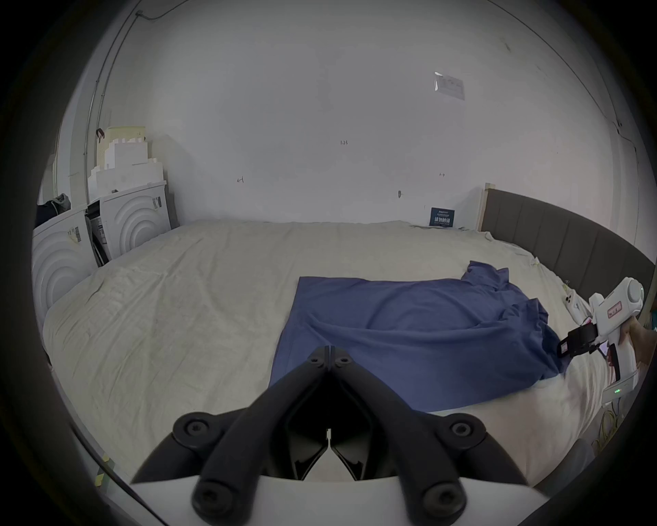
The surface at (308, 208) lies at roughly 45 in from the camera.
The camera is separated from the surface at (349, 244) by 28 in.
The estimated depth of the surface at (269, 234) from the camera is 33 in.
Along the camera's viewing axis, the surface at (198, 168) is 41 in out.
